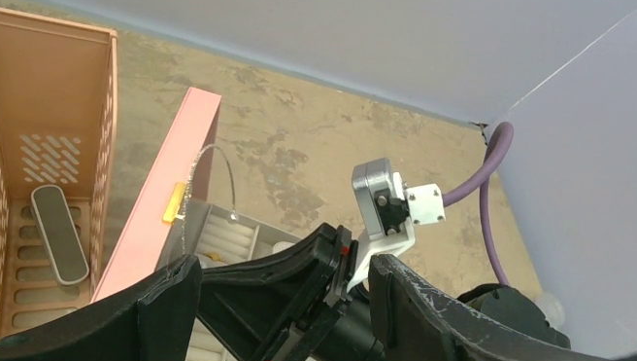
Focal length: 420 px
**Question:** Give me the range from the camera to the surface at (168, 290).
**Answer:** The depth is 109 mm.

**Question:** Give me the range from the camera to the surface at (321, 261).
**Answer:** The depth is 244 mm.

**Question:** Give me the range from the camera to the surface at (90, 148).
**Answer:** The depth is 396 mm.

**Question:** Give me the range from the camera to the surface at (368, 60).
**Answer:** The depth is 831 mm.

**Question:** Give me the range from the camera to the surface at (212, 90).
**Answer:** The depth is 684 mm.

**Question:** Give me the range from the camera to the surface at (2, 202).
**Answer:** The depth is 386 mm.

